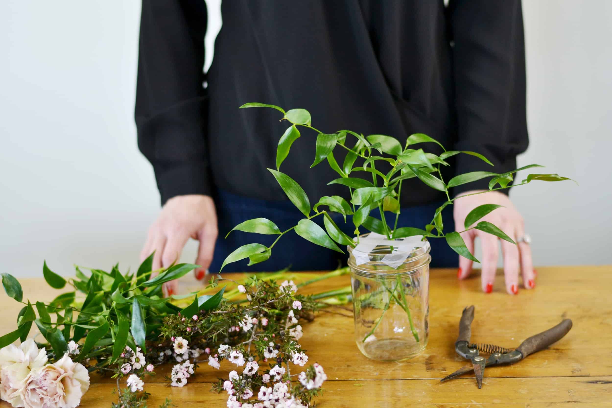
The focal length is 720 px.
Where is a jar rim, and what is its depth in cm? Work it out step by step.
Location: (386, 269)
Opposite edges: (348, 264), (431, 258)
Size in pixels = √((431 − 348)² + (264 − 258)²) = 83 px
Real size ≈ 9.2 cm
Depth = focal length × real size / size in pixels = 720 × 9.2 / 83 = 79.8 cm
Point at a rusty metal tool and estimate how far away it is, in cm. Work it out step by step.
Location: (497, 350)
Opposite edges: (457, 353), (571, 328)
Size in pixels = √((571 − 457)² + (353 − 328)²) = 117 px
Real size ≈ 13.5 cm
Depth = focal length × real size / size in pixels = 720 × 13.5 / 117 = 83.1 cm
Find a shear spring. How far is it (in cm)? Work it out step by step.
Location: (489, 348)
Opposite edges: (467, 345), (511, 350)
Size in pixels = √((511 − 467)² + (350 − 345)²) = 44 px
Real size ≈ 5.1 cm
Depth = focal length × real size / size in pixels = 720 × 5.1 / 44 = 83.5 cm
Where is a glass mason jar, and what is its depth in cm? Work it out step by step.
Location: (391, 304)
Opposite edges: (388, 246), (390, 360)
Size in pixels = √((390 − 388)² + (360 − 246)²) = 114 px
Real size ≈ 13.1 cm
Depth = focal length × real size / size in pixels = 720 × 13.1 / 114 = 82.7 cm
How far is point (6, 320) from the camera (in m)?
1.013
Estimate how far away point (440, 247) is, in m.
1.216
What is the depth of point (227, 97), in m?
1.204
